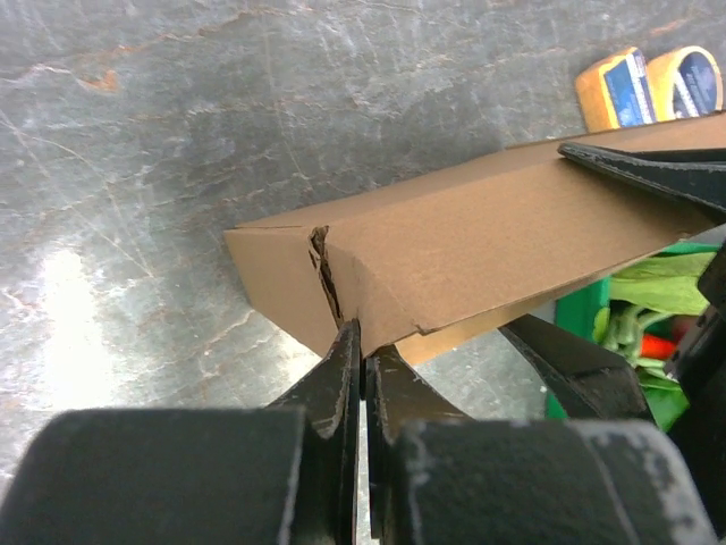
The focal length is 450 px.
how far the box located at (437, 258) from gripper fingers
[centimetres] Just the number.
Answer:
3.5
